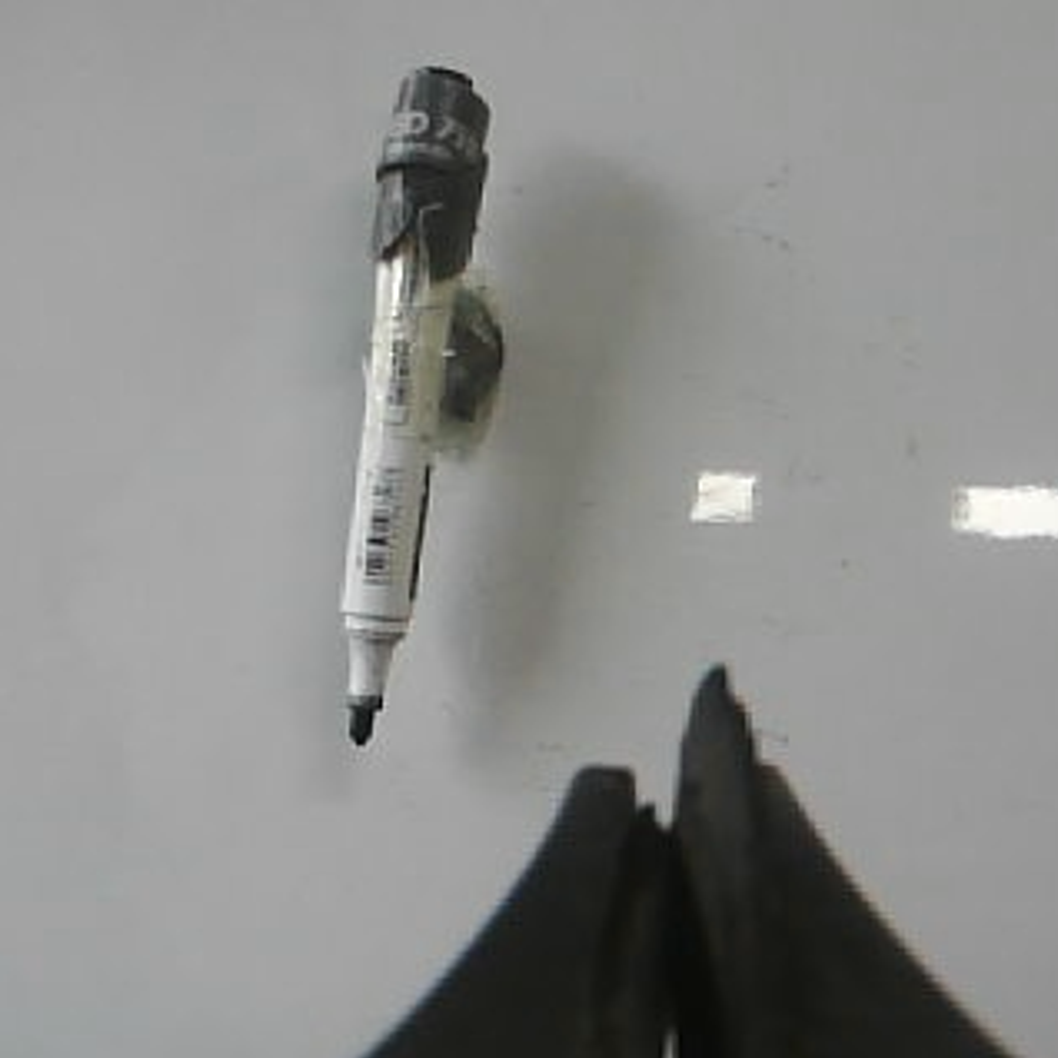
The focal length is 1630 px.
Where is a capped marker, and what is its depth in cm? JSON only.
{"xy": [400, 420], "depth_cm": 32.4}
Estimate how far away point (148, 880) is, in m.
0.345
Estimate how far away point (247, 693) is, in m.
0.347
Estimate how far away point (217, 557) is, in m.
0.348
